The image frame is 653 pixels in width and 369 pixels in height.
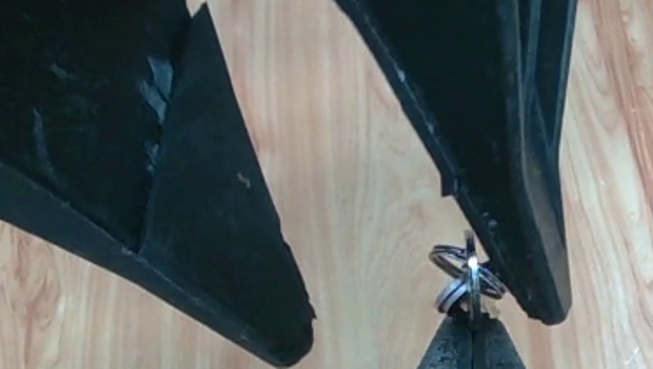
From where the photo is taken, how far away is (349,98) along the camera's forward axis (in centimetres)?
38.7

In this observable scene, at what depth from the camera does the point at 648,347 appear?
28.5 cm

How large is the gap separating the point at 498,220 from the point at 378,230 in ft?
0.795

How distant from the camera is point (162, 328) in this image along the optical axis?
367mm

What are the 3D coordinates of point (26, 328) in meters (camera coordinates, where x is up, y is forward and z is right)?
(-0.070, 0.393, -0.141)

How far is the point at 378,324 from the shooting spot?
0.330 metres

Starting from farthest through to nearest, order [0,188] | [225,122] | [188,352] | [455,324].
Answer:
[188,352]
[225,122]
[455,324]
[0,188]

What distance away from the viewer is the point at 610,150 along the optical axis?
1.072ft

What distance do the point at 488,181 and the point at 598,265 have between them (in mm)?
227

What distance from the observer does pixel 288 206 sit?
372 mm

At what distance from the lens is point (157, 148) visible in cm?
13.4

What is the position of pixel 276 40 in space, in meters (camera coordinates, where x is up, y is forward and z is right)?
(0.075, 0.418, -0.024)

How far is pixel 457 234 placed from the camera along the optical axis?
33.6cm

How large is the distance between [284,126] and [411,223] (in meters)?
0.088

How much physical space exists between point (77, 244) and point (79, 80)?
24mm

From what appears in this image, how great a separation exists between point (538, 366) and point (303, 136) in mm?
164

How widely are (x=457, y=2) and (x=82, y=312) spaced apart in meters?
0.340

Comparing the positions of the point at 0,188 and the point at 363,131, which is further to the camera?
the point at 363,131

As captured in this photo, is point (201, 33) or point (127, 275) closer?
point (127, 275)

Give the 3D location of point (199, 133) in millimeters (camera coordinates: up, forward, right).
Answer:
(9, 144, -22)

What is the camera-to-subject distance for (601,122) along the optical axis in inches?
13.16

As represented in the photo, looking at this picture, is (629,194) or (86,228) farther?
(629,194)

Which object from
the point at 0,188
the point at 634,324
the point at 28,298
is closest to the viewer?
the point at 0,188
